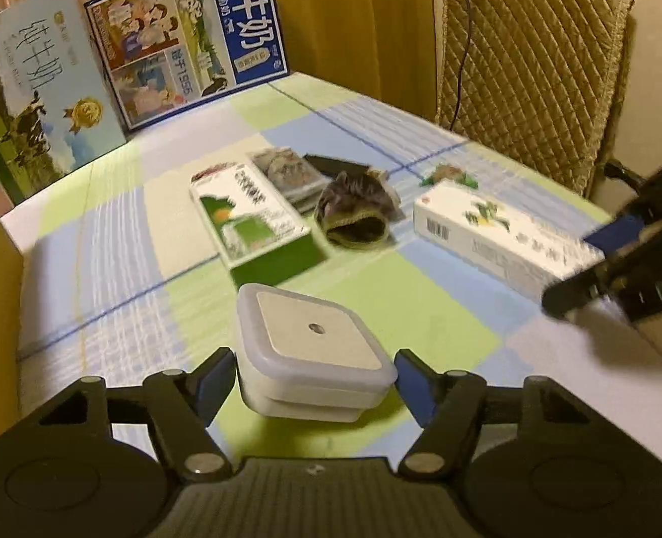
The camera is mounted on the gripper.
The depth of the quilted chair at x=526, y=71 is 23 inches.
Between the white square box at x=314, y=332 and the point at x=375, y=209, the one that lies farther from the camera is the point at x=375, y=209.
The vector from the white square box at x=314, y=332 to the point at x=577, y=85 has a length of 27 inches.
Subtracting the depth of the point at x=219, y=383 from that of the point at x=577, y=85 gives 15 inches.
